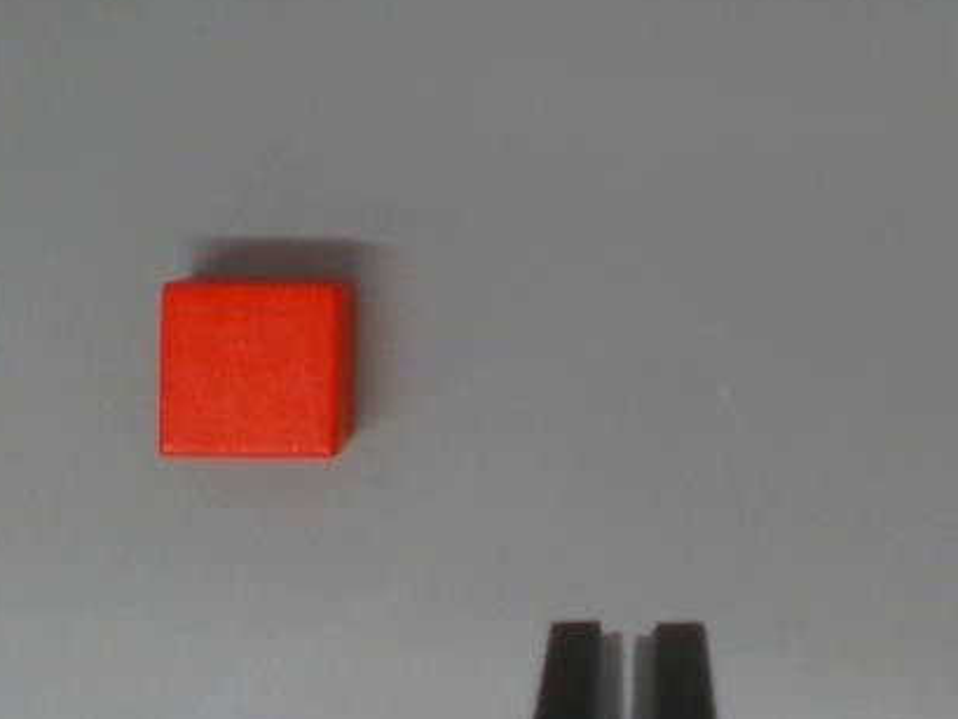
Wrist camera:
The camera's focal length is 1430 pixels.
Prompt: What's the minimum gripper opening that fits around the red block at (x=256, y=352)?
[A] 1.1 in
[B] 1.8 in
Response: B

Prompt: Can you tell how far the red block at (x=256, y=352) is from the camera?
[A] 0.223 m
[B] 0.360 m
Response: B

